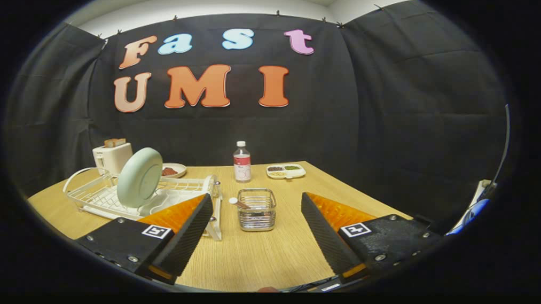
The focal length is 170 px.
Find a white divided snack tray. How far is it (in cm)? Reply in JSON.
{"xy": [285, 171], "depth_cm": 70.8}
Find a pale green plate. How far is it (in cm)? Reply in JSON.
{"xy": [139, 177], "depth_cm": 30.8}
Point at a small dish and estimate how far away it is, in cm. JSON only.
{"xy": [173, 170], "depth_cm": 73.9}
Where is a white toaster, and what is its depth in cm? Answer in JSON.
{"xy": [112, 157], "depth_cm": 56.0}
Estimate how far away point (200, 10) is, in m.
0.83
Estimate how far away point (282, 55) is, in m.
0.87
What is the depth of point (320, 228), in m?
0.10
